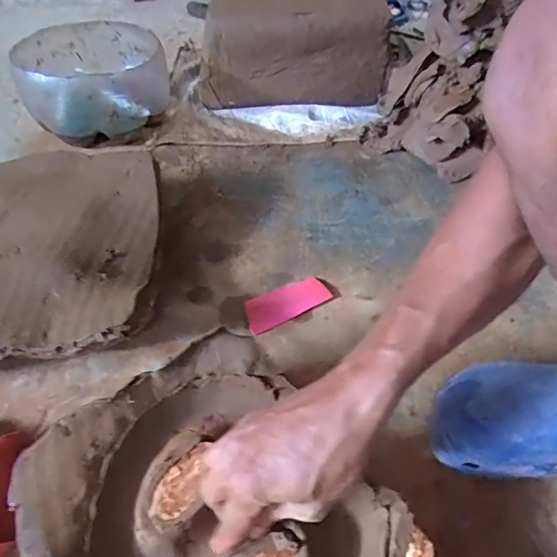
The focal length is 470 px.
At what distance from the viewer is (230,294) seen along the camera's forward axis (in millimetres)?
581

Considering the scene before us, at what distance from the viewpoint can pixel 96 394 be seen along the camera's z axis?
49.4 centimetres

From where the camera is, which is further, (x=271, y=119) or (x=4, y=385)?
(x=271, y=119)

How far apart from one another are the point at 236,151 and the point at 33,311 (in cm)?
44.1

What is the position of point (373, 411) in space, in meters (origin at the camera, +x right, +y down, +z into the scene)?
(0.061, 0.086, 0.298)

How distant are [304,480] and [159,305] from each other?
331 millimetres

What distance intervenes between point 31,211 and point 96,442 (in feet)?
1.047

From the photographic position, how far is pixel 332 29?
77.4 centimetres

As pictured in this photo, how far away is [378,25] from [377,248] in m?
0.424

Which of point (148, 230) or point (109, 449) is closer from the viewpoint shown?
point (109, 449)

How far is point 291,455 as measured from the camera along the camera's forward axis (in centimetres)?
29.5

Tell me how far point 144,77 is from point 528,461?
2.484 feet

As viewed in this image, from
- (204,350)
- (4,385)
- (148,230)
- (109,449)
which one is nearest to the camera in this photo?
(109,449)

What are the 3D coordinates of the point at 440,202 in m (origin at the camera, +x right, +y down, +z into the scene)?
(0.245, -0.114, 0.704)

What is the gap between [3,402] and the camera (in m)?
0.483

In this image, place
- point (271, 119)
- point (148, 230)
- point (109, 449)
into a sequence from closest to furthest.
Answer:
point (109, 449) → point (148, 230) → point (271, 119)

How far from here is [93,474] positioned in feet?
1.225

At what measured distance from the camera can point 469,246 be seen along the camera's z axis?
33.0 cm

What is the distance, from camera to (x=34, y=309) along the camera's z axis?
0.479 metres

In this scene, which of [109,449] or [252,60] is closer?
[109,449]

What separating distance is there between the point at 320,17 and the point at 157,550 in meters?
0.776

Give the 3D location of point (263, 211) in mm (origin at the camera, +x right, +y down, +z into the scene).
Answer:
(-22, -100, 697)

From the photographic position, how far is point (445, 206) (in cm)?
69.4
